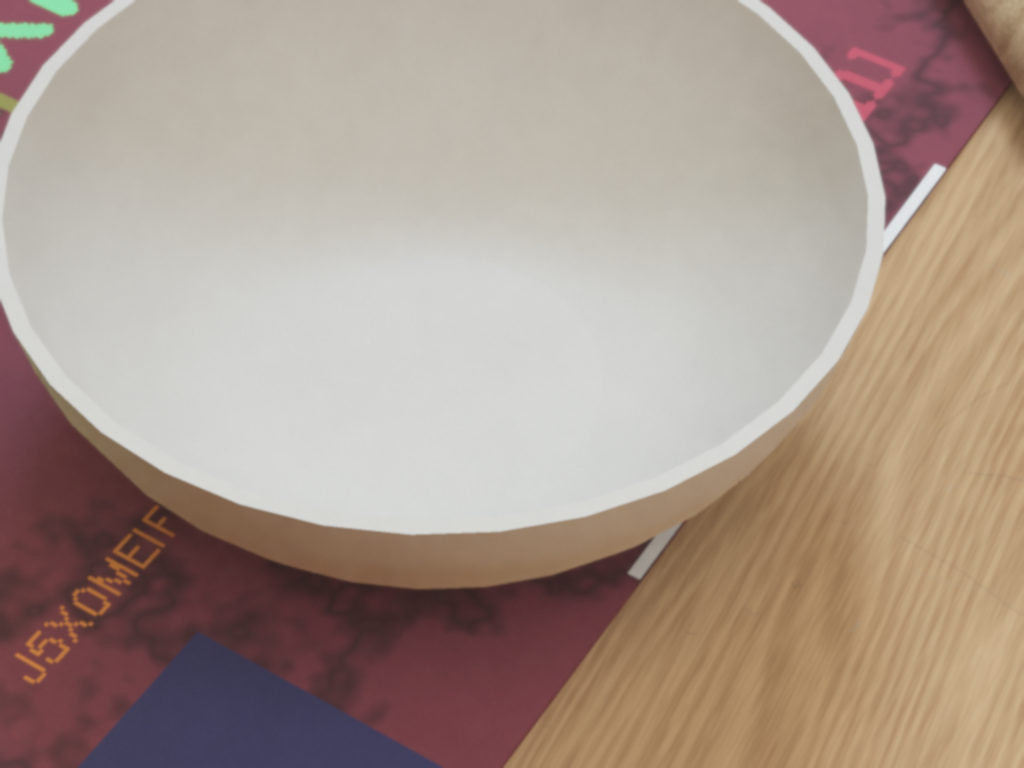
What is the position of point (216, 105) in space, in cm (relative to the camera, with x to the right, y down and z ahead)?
(-6.0, -5.6, 48.8)

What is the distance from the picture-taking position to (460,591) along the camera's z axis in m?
0.44

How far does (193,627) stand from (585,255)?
4.56 inches

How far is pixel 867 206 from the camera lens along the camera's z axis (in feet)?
1.42

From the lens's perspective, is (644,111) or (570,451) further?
(644,111)

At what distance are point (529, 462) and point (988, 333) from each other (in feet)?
0.34

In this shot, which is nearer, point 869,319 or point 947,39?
point 869,319

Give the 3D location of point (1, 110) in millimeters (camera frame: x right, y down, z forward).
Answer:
(-112, -60, 529)

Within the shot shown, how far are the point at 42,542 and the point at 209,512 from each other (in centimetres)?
6.8

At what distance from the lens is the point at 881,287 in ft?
1.64

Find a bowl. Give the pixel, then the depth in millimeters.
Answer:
(437, 267), 494 millimeters

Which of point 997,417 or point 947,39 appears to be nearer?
point 997,417

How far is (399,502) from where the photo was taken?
45.2cm

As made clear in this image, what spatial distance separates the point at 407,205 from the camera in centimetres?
50.2

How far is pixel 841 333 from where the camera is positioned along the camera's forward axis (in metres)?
0.41

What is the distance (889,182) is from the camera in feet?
1.70

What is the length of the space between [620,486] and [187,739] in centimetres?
9.3

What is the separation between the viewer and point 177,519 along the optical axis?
45.4cm
